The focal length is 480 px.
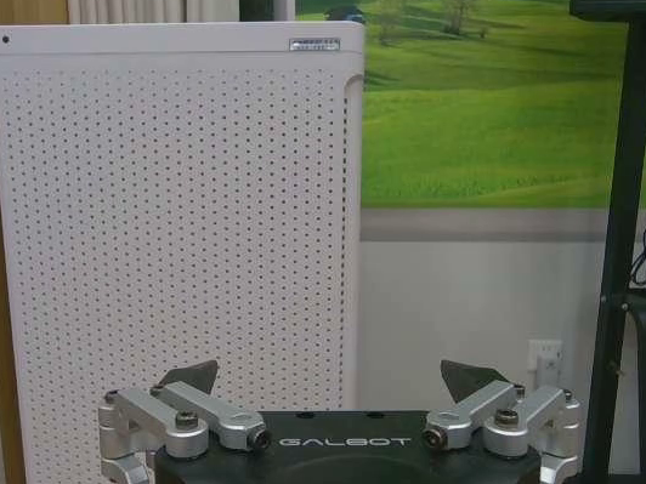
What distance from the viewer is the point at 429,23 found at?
116.9 cm

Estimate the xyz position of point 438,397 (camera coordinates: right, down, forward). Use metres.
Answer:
(0.312, 0.421, 1.285)

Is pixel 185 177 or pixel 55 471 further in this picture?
pixel 55 471

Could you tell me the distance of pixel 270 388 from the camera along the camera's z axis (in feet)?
2.426

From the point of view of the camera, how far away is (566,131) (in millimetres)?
1192

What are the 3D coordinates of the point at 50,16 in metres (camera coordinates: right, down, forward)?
(-0.555, -0.460, 0.964)

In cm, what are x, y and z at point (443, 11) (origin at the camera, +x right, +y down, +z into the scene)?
(28.7, -54.9, 116.6)

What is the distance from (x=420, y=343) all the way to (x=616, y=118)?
0.731 metres

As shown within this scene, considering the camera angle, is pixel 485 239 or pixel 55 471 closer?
pixel 55 471

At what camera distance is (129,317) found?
2.406ft

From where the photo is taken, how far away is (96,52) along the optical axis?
26.82 inches

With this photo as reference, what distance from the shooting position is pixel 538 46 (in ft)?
3.838

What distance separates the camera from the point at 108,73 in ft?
2.248

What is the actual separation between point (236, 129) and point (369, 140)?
546mm

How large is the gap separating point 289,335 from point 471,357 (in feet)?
2.362

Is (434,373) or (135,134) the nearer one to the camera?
(135,134)

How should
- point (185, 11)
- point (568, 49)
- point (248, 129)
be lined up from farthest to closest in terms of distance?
1. point (568, 49)
2. point (185, 11)
3. point (248, 129)

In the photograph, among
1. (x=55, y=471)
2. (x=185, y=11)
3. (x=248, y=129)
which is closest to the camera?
(x=248, y=129)

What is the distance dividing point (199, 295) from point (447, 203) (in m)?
0.728

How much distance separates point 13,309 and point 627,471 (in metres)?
1.516

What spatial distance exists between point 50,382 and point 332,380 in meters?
0.459

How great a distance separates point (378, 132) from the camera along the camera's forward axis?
1204mm

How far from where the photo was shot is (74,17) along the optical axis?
1030 millimetres
